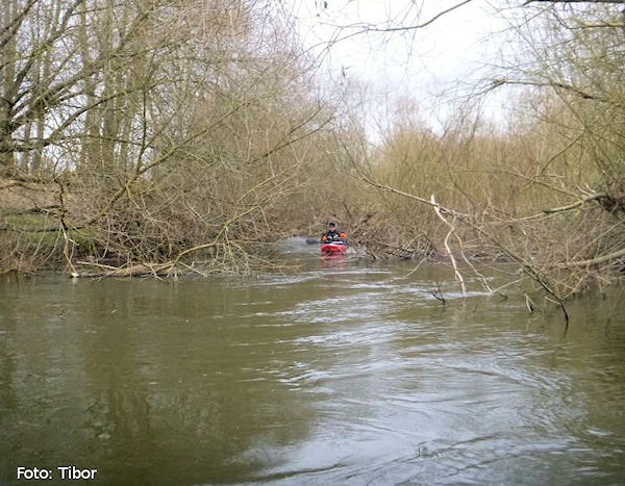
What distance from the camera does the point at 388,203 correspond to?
20.5 metres

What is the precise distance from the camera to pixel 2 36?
13320 millimetres

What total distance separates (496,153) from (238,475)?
1341 centimetres

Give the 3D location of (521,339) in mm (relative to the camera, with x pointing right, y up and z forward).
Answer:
(2411, -1118, 8898)

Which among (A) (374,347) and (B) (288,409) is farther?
(A) (374,347)

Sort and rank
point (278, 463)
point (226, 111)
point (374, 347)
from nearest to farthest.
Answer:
point (278, 463)
point (374, 347)
point (226, 111)

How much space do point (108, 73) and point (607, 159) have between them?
320 inches

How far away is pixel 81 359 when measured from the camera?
7.87 metres

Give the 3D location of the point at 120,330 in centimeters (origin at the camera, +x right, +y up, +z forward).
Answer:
(-237, -108, 952)

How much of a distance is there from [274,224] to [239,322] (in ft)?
26.6

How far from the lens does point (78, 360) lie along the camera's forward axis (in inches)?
308

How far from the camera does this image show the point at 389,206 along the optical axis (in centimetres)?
2050

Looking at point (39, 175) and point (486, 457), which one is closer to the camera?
point (486, 457)

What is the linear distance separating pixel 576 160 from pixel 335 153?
1089 centimetres

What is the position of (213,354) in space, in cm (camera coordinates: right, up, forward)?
(-105, -118, 815)

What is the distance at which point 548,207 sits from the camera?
12102 millimetres

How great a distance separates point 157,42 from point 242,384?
7959 millimetres

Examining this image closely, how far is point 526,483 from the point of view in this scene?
461cm

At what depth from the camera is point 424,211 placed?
65.1 feet

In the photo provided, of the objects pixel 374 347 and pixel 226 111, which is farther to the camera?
pixel 226 111

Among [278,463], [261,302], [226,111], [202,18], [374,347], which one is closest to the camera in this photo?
[278,463]

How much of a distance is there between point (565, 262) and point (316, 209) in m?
16.5

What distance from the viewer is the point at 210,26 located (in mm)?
6391
